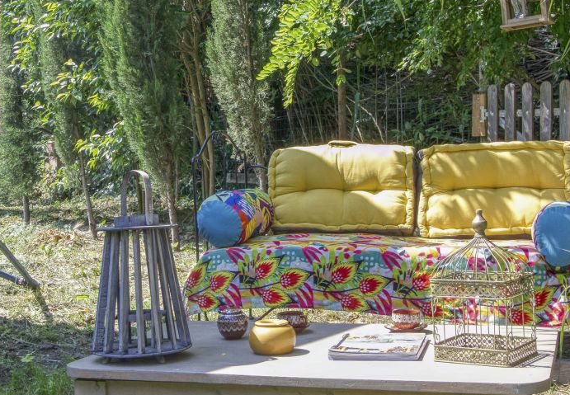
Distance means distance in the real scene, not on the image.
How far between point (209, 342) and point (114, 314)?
17.7 inches

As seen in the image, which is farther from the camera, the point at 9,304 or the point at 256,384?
the point at 9,304

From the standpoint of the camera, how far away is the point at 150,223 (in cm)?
263

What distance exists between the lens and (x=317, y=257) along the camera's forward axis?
3.97 metres

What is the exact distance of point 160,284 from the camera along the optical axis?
2.70m

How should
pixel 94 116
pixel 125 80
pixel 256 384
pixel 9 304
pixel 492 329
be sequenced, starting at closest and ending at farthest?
pixel 256 384 → pixel 492 329 → pixel 9 304 → pixel 125 80 → pixel 94 116

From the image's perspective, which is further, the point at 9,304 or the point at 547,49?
the point at 547,49

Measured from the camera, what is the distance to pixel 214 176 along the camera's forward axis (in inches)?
313

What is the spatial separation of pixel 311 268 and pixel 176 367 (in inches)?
60.6

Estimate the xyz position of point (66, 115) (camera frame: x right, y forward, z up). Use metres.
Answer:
(-2.34, 8.88, 0.87)

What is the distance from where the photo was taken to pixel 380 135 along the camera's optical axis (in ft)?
26.3

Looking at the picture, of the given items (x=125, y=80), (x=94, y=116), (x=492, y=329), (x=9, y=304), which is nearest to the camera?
(x=492, y=329)

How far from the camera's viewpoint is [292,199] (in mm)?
4664

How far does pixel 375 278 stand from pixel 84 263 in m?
3.58

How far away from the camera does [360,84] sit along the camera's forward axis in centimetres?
800

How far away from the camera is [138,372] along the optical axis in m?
2.46

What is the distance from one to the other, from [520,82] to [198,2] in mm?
3017

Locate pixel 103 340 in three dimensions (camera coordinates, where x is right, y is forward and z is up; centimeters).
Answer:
(-56, 259, -44)

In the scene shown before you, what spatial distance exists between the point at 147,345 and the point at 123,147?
230 inches

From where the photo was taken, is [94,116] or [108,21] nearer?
[108,21]

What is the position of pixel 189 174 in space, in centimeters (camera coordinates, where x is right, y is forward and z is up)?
(-94, 826, 23)

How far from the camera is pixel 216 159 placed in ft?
28.5

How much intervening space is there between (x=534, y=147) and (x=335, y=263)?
120 centimetres
